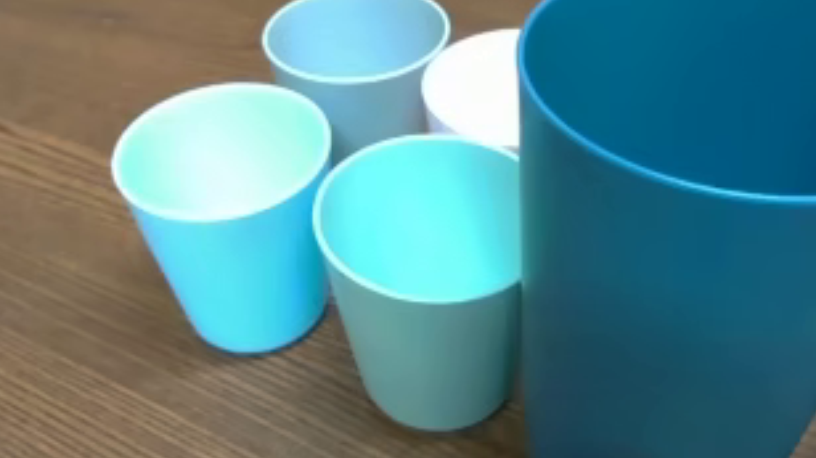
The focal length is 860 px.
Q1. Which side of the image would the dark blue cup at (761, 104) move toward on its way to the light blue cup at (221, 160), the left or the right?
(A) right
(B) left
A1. (B)

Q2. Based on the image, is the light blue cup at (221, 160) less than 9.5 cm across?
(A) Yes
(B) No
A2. (A)

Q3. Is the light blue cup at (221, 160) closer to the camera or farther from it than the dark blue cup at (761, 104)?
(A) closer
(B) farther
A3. (B)

